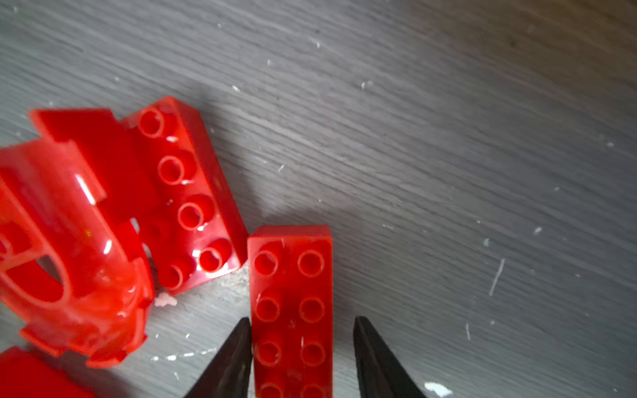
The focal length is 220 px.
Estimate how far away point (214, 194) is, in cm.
8.3
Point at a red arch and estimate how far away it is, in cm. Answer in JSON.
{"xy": [85, 242], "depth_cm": 7.3}
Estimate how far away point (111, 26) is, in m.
0.093
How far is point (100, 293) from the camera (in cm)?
8.1
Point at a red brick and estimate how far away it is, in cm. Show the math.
Pixel: (293, 293)
Edge pixels: (250, 312), (332, 311)
Size in the image = √((332 − 250)² + (312 − 311)²) = 82 px
Real size ≈ 2.9 cm
Depth = focal length × real size ÷ size in the image = 220 × 2.9 ÷ 82 = 7.8 cm
